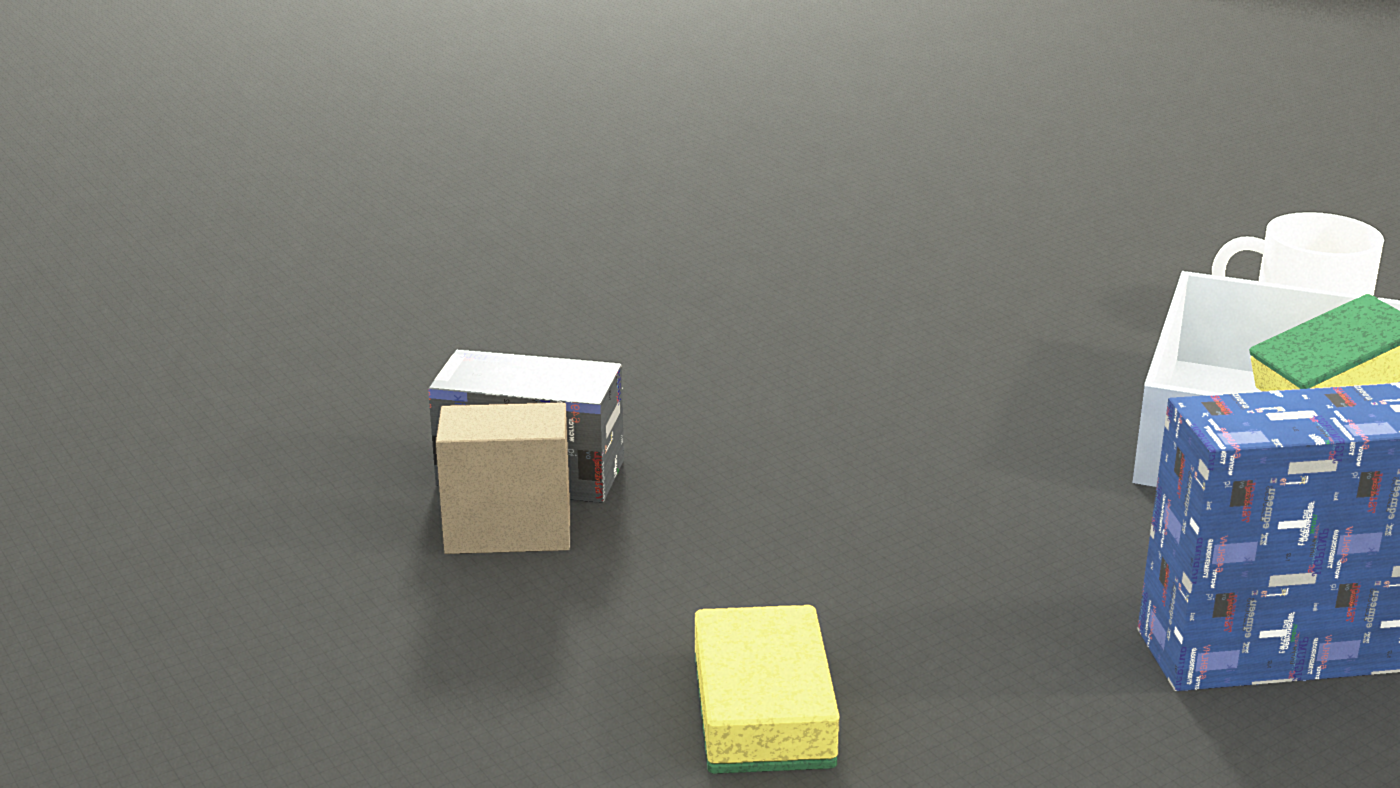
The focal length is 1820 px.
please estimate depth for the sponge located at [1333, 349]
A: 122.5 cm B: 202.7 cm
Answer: A
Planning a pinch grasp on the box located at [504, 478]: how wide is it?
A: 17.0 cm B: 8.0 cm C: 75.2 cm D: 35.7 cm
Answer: B
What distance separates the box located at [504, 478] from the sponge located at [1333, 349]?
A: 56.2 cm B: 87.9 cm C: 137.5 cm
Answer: A
